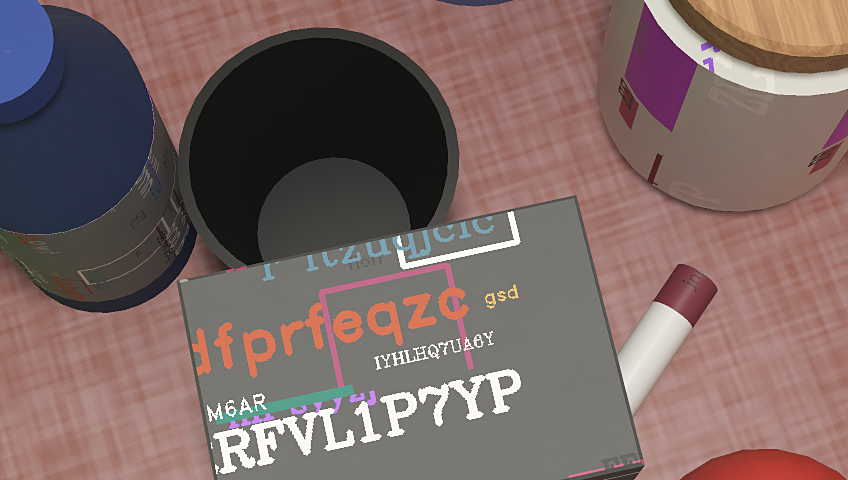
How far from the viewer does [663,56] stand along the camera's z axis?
468mm

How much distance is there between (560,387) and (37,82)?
0.138 metres

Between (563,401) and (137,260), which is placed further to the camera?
(137,260)

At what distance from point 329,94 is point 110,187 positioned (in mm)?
90

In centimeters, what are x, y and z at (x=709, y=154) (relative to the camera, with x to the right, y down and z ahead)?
(8.0, -2.4, 50.6)

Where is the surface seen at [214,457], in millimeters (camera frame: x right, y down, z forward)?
(-43, 45, 373)

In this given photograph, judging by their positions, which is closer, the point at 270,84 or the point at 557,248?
the point at 557,248

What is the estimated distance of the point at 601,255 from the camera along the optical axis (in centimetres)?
55.4

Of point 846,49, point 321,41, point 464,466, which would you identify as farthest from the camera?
point 321,41

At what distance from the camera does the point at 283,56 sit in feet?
1.636

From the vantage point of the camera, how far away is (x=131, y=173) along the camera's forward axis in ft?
1.512

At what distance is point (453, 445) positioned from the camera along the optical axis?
0.373 m

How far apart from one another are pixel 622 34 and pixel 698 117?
0.032m

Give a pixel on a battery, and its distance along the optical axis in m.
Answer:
[663, 331], 0.533 m

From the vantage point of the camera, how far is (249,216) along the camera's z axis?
21.40 inches

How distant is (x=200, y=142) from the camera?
0.493 m

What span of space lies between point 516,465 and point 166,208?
171mm

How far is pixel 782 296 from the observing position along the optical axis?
1.804 feet
